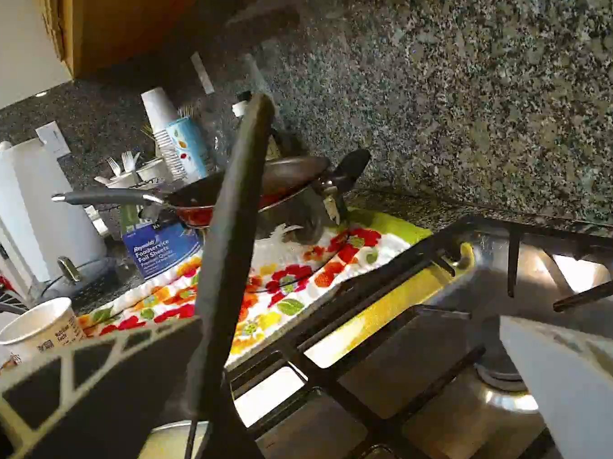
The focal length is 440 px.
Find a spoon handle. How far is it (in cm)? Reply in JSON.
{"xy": [231, 262], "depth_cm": 15.6}
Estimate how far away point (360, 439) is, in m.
0.257
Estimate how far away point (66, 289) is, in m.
0.712
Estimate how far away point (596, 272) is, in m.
0.324
